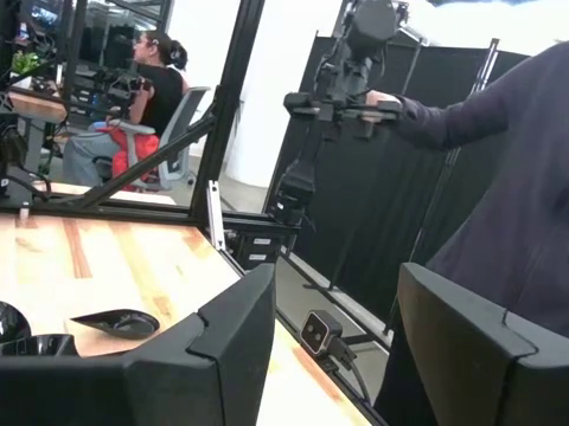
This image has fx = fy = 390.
Could you check which is nearer to the camera, the spot at pixel <415, 83> or the spot at pixel <491, 334>?
Answer:
In this photo, of the spot at pixel <415, 83> and the spot at pixel <491, 334>, the one closer to the camera is the spot at pixel <491, 334>.
What's the z-distance of the spot at pixel <21, 72> from the camera?
Answer:
In camera coordinates, the spot at pixel <21, 72> has a depth of 181 centimeters.
Can you tell me whether the spot at pixel <82, 368> or the spot at pixel <68, 77> is closer to the camera?
Answer:
Checking the spot at pixel <82, 368> against the spot at pixel <68, 77>, the one with less depth is the spot at pixel <82, 368>.
Find the distance between the spot at pixel <275, 70> and the camera.
Answer:
From where the picture was taken, the spot at pixel <275, 70> is about 359 centimeters away.
How far into the scene is the spot at pixel <337, 238>, counting from the camera?
Answer:
From the lens, the spot at pixel <337, 238> is about 254 centimeters away.
Using depth, how far is the spot at pixel <491, 334> from the spot at pixel <275, 70>?
Answer:
Between the spot at pixel <491, 334> and the spot at pixel <275, 70>, the distance is 378 centimeters.
